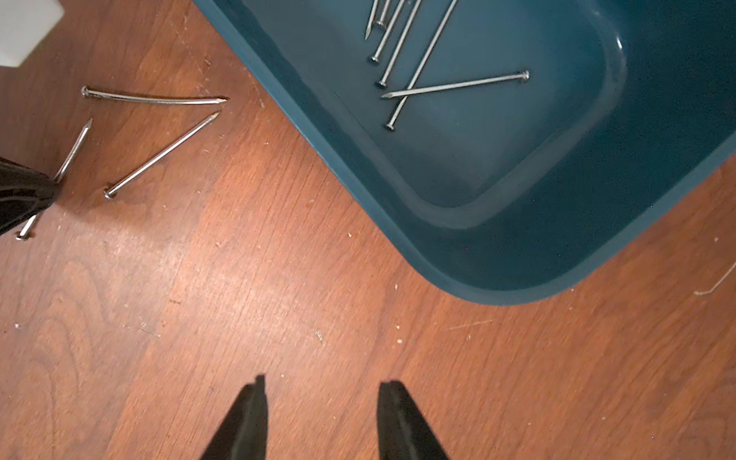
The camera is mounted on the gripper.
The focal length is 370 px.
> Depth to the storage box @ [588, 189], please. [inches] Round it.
7 in or so.
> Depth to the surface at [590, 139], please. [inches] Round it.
8 in or so.
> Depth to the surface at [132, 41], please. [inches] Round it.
7 in or so.
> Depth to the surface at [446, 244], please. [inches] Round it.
7 in or so.
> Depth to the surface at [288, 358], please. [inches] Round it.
8 in or so.
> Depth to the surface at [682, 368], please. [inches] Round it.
9 in or so.
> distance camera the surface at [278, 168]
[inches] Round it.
Close to 8 in.
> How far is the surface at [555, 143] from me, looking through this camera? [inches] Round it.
8 in, roughly.
